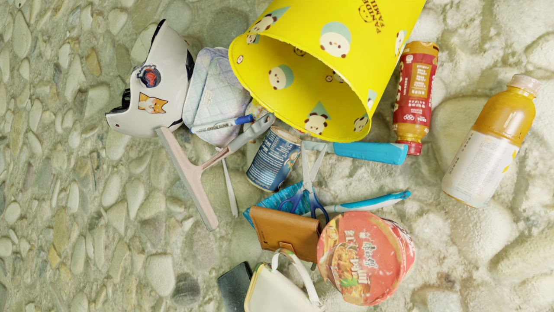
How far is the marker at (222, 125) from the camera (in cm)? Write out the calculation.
Edges: (190, 131), (253, 117)
Physical size across the view ≈ 13.0 cm
Apparent size = √((253 − 190)² + (131 − 117)²) = 65 px
Focal length ≈ 400 px
Depth = focal length × physical size ÷ apparent size = 400 × 13.0 ÷ 65 = 80.0 cm
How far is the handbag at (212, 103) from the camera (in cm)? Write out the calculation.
Edges: (227, 49), (204, 140)
Physical size across the view ≈ 19.9 cm
Apparent size = √((227 − 204)² + (140 − 49)²) = 94 px
Depth = focal length × physical size ÷ apparent size = 400 × 19.9 ÷ 94 = 84.7 cm
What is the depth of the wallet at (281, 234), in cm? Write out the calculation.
Edges: (249, 215), (321, 232)
Physical size across the view ≈ 13.1 cm
Apparent size = √((321 − 249)² + (232 − 215)²) = 74 px
Depth = focal length × physical size ÷ apparent size = 400 × 13.1 ÷ 74 = 70.8 cm
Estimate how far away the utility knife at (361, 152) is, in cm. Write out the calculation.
Edges: (304, 147), (406, 155)
Physical size across the view ≈ 17.9 cm
Apparent size = √((406 − 304)² + (155 − 147)²) = 102 px
Depth = focal length × physical size ÷ apparent size = 400 × 17.9 ÷ 102 = 70.2 cm
